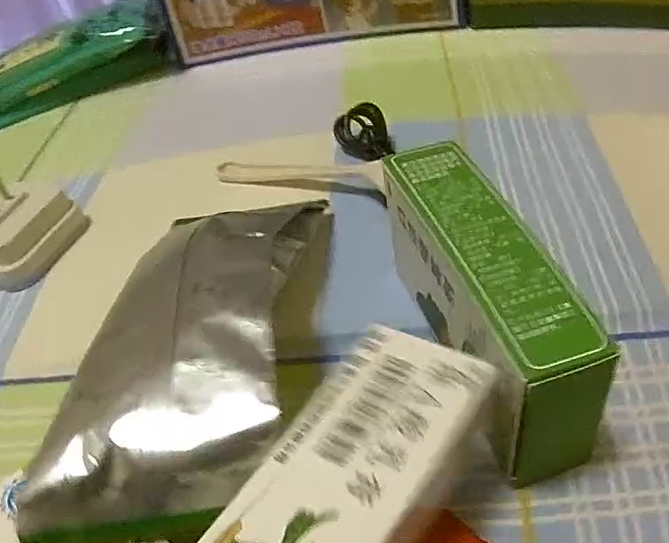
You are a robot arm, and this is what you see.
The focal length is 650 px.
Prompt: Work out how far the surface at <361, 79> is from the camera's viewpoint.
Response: Roughly 0.435 m.

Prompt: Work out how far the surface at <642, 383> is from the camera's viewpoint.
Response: Roughly 0.220 m.

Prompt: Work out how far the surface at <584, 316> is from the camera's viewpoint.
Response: Roughly 0.176 m.

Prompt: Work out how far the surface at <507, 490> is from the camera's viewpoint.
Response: Roughly 0.197 m.

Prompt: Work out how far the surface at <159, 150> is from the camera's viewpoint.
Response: Roughly 0.404 m.

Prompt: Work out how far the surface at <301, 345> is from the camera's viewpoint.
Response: Roughly 0.258 m.

